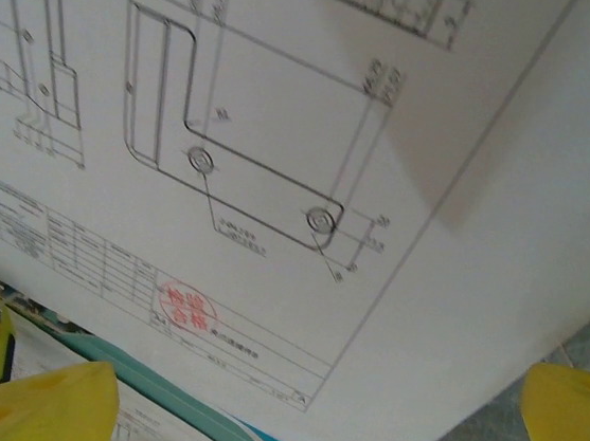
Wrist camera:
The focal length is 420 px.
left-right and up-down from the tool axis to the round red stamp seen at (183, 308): Left 52 millimetres; down 24 millimetres.
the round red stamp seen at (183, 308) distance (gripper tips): 82 millimetres.
